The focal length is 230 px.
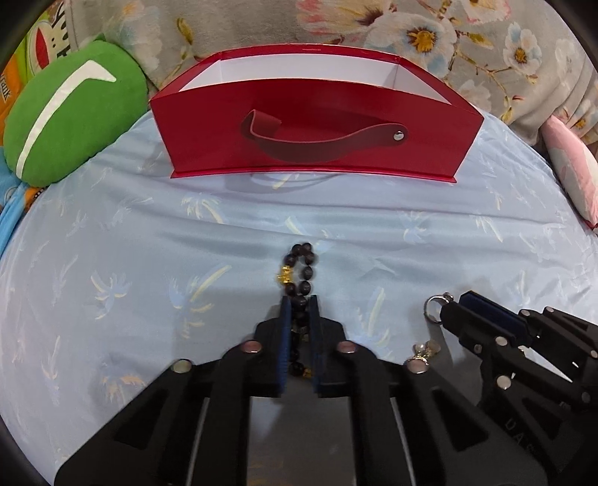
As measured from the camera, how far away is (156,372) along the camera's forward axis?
0.320 ft

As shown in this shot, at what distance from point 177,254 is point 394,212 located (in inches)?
6.82

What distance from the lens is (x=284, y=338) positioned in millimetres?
87

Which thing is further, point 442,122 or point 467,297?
point 442,122

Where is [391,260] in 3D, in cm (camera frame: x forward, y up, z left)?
(15.0, -1.3, -6.5)

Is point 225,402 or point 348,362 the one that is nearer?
point 225,402

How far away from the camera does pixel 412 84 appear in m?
0.27

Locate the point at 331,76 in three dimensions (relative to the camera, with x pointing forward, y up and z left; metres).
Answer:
(0.325, 0.293, -0.058)

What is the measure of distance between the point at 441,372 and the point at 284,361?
0.10 metres

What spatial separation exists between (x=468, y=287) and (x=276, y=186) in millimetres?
180

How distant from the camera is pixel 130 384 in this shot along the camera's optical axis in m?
0.09

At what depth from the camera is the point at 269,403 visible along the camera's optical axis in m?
0.10

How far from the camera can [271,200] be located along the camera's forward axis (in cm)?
18.5

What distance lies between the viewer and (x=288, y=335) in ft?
0.30

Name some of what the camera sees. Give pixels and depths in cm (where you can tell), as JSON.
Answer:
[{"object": "dark bead bracelet", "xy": [301, 269]}, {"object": "open red box", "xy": [314, 142], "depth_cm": 15.4}]

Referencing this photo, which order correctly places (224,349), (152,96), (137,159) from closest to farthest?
1. (224,349)
2. (137,159)
3. (152,96)

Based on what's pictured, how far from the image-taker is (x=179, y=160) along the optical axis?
0.657 ft

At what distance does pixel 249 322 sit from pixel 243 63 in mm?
398
